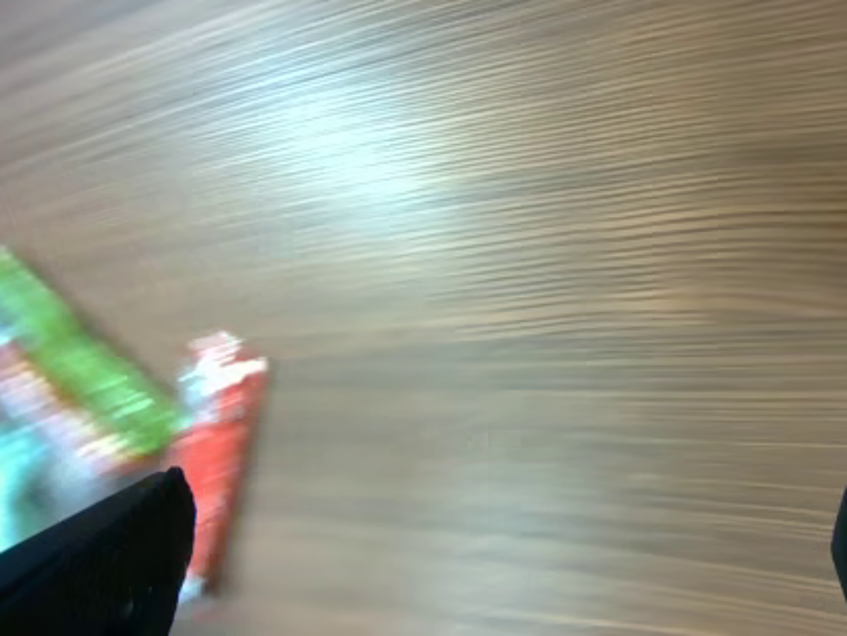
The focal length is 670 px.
1. Which vertical rule-of-thirds line is the red packet near (222, 382) nearer to: right or left?
left
2. Making a two-panel strip of the red packet near (222, 382) and the green packet near (91, 372) arranged as they are in the photo, which panel goes on the left, the red packet near (222, 382) or the green packet near (91, 372)?
the green packet
